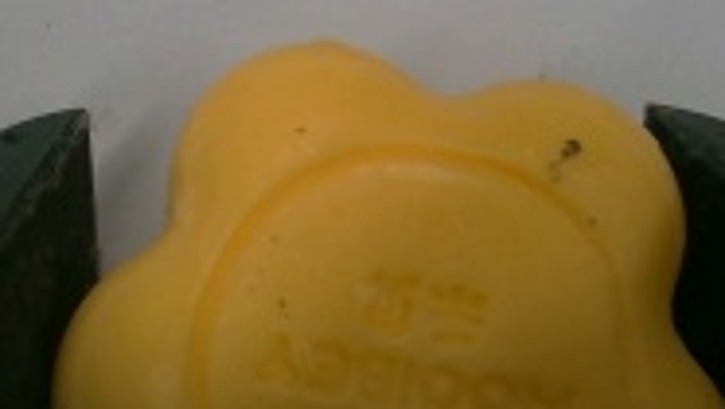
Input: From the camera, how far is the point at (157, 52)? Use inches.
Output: 4.5 inches
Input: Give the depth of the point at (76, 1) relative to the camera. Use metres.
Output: 0.113 metres
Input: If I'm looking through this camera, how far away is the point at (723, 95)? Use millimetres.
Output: 123 millimetres
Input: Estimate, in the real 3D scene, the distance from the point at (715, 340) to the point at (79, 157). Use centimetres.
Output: 6.6 centimetres
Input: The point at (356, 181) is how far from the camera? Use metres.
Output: 0.070 metres
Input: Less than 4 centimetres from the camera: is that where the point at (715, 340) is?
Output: No
